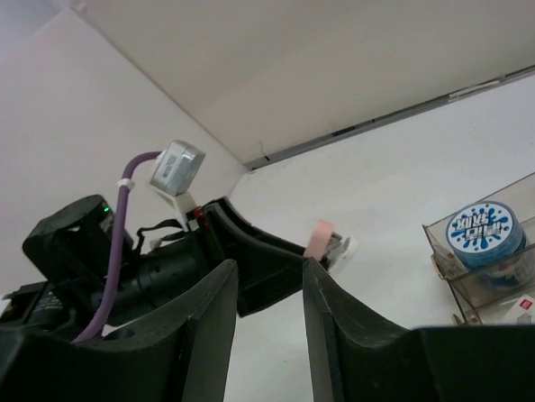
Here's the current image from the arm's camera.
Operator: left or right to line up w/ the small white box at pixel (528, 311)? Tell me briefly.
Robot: Right!
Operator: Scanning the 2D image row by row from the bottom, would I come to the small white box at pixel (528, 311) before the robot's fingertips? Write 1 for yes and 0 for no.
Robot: 1
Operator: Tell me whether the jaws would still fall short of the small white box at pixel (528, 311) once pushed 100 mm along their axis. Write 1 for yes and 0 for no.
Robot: 0
